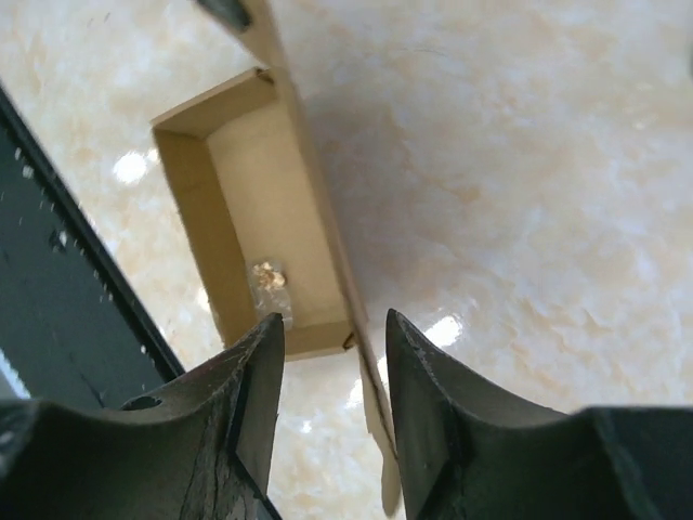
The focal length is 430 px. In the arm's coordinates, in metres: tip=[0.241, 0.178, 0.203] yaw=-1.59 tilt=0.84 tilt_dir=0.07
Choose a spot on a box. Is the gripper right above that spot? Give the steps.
Box: pixel (239, 156)
Going straight down, the gripper lands at: (362, 281)
Error right in the picture ≈ -0.095 m
Error up in the picture ≈ 0.096 m
Picture right, in the arm's axes = (cos(yaw), sin(yaw)) = (cos(-1.59), sin(-1.59)) = (-0.019, -1.000)
Picture up, in the arm's axes = (-sin(yaw), cos(yaw)) = (1.000, -0.019)
Move = error right × picture right + error up × picture up = -0.095 × (-0.019, -1.000) + 0.096 × (1.000, -0.019) = (0.098, 0.093) m
Target = tip + move = (0.241, 0.178) + (0.098, 0.093) = (0.339, 0.271) m
Distance to move = √(0.098² + 0.093²) = 0.135 m
Lined up (within 0.02 m)? 0.135 ≥ 0.02, so no
